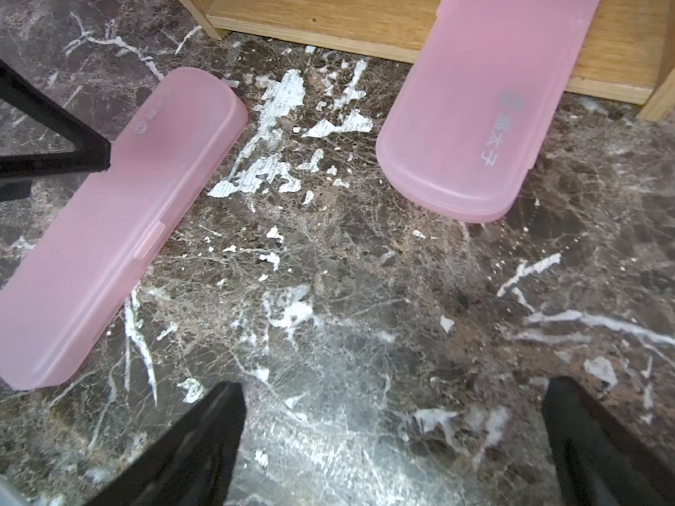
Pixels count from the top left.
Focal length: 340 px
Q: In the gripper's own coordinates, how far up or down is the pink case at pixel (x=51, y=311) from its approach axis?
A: You'd move 5.9 centimetres down.
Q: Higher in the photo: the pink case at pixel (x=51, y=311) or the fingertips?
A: In the photo, the pink case at pixel (x=51, y=311) appears higher than the fingertips.
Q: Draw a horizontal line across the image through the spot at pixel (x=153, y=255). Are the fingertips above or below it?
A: In the image, the fingertips are below the spot at pixel (x=153, y=255).
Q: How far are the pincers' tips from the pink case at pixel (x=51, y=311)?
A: Distance is 23.7 centimetres.
